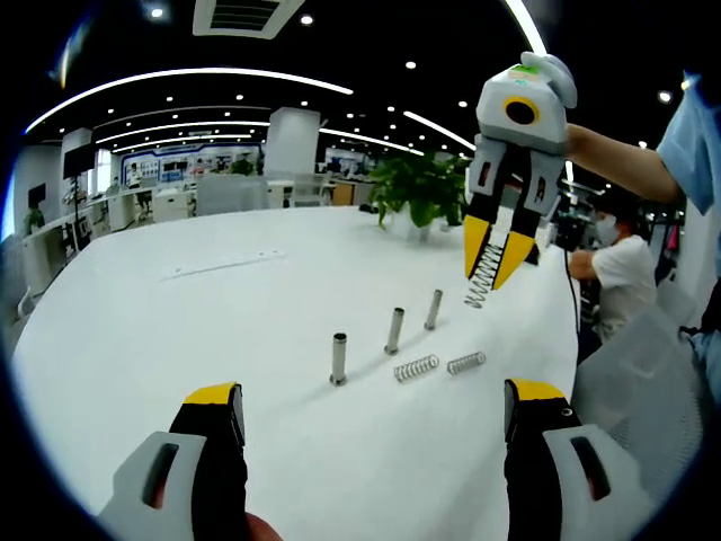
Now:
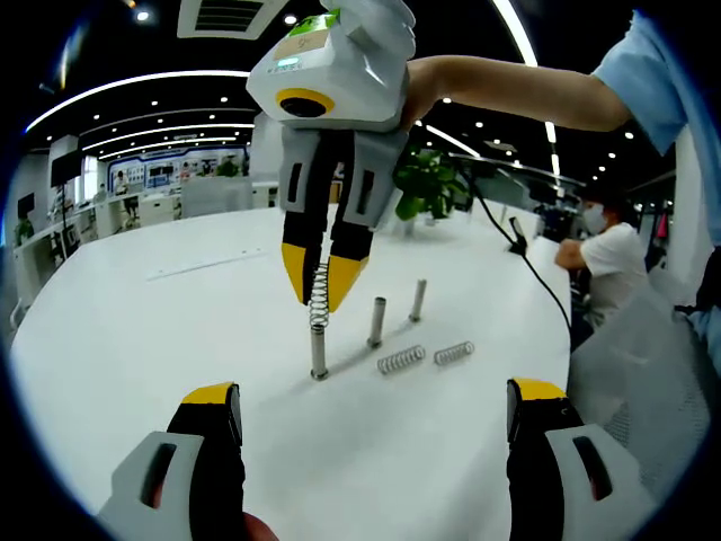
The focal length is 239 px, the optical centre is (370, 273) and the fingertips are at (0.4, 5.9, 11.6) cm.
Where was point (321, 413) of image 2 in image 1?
[338, 417]
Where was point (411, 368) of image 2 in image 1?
[425, 376]
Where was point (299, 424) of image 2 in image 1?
[315, 428]
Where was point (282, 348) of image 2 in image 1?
[300, 354]
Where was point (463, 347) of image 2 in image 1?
[475, 357]
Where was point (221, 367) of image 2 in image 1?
[234, 370]
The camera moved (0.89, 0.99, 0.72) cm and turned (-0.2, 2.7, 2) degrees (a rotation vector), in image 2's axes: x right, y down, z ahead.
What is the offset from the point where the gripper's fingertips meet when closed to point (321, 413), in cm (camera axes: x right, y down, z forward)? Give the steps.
Match in image 1: (338, 417)
Lens distortion: too large to triangulate
Depth ≈ 17.4 cm
Right of the camera ≈ -4.1 cm
Down from the camera ≈ 11.7 cm
From the fingertips = (right, down, depth) - fingertips = (-4.1, 11.7, 17.4) - (0.4, 5.9, 11.6) = (-4.5, 5.8, 5.8) cm
If I closed now, would that point be between the fingertips? no
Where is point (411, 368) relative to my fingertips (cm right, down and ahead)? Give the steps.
Match in image 1: (425, 376)
Lens distortion: small
Corrected for the turn = (425, 376) rotated by (0.2, -2.7, -2) degrees = (417, 372)
Disparity in x = 417 - 411 = 6 px, too small to triangulate
Depth ≈ 23.7 cm
Right of the camera ≈ 4.4 cm
Down from the camera ≈ 10.0 cm
From the fingertips = (right, down, depth) - fingertips = (4.4, 10.0, 23.7) - (0.4, 5.9, 11.6) = (4.0, 4.1, 12.1) cm
If I closed now, would that point be between the fingertips? no
